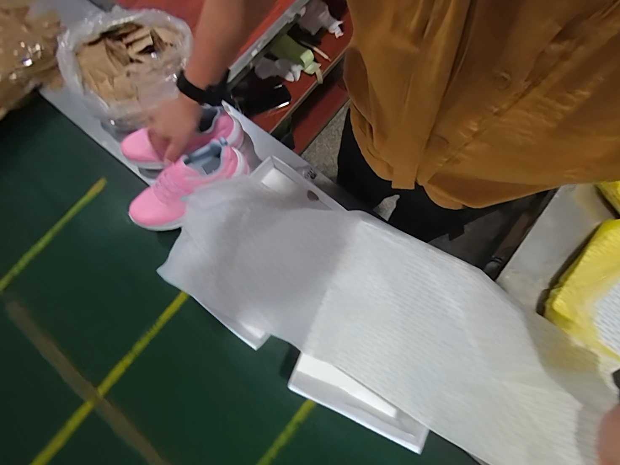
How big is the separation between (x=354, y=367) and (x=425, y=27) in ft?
1.54

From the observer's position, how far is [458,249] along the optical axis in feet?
2.69

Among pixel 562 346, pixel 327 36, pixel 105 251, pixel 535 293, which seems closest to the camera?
pixel 562 346

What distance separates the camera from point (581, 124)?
0.679 ft

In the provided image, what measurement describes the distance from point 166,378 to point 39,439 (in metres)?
0.26

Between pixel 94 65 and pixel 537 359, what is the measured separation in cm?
106.9

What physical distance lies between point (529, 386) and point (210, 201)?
635 millimetres

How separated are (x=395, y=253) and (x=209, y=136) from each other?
1.438 ft

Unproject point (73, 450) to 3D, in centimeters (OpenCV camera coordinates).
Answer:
(-51.8, 47.8, 63.3)

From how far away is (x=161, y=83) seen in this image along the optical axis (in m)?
0.64

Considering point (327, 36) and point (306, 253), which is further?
point (327, 36)

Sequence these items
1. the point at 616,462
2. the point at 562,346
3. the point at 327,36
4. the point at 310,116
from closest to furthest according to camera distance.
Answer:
the point at 616,462 < the point at 562,346 < the point at 327,36 < the point at 310,116

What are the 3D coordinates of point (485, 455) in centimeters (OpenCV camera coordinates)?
(26.2, 33.3, 43.0)

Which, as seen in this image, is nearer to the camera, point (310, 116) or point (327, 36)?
point (327, 36)

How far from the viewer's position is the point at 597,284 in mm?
574

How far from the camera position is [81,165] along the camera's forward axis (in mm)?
904

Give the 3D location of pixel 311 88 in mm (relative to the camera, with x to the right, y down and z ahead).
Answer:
(7, -538, 1078)

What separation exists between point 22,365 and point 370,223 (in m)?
0.85

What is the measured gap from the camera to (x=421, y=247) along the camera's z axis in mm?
504

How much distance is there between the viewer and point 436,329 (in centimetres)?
47.2

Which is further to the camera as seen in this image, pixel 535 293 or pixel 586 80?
pixel 535 293

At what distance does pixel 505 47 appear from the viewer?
0.636ft

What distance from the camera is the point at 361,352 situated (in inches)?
19.39
